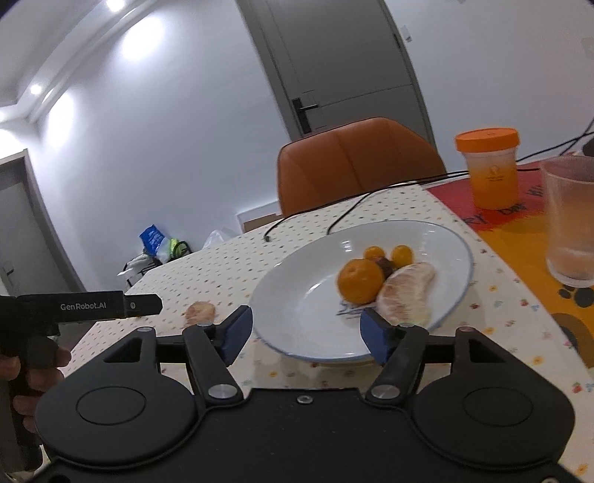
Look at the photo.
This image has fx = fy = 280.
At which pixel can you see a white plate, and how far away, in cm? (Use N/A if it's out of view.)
297,297, 29.3 centimetres
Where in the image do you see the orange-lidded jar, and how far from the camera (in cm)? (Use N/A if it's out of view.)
490,169, 30.7 centimetres
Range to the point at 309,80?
about 149.5 centimetres
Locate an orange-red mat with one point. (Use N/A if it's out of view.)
519,237
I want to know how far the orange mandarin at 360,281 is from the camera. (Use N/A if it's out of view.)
about 24.2 centimetres
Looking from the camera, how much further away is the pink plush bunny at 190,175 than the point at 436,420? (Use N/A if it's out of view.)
N/A
